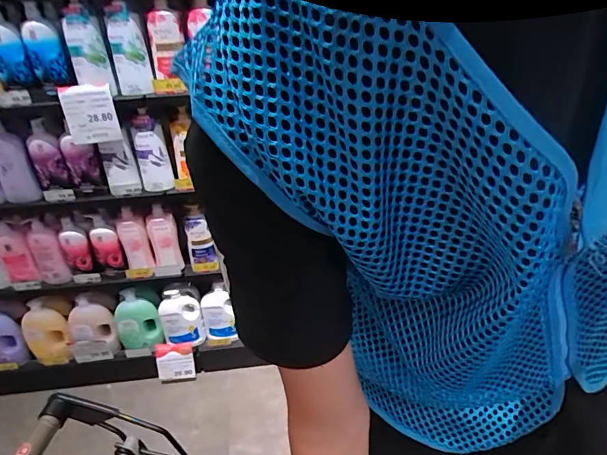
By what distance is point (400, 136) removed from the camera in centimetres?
22.2

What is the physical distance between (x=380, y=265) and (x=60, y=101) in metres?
1.157

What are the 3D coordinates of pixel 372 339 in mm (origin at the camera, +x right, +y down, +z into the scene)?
(73, 119, 428)

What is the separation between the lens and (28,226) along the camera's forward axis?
1359mm

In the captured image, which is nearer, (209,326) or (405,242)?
(405,242)

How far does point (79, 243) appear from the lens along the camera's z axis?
1.371 metres

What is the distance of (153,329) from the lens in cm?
158.9

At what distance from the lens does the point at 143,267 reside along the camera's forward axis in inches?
57.14

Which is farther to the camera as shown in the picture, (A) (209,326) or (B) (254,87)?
(A) (209,326)

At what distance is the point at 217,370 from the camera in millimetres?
1678

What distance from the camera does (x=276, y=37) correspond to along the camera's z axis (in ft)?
0.684

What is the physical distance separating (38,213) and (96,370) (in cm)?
69.0

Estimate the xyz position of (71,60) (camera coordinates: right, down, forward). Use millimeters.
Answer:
(-620, -447, 1077)

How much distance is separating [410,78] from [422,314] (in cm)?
21.7

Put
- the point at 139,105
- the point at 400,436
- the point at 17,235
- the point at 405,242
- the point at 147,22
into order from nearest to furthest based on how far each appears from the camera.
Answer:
the point at 405,242
the point at 400,436
the point at 147,22
the point at 139,105
the point at 17,235

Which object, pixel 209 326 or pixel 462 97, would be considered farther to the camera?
pixel 209 326

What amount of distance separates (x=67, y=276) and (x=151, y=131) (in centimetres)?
69.2

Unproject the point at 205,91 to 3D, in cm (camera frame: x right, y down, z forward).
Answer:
(-5.4, -7.5, 22.3)

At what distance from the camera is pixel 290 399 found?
1.213ft

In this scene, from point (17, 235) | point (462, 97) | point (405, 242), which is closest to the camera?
point (462, 97)

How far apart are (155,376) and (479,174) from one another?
5.642ft

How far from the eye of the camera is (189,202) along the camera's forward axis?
1421mm

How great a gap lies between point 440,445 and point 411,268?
0.258m
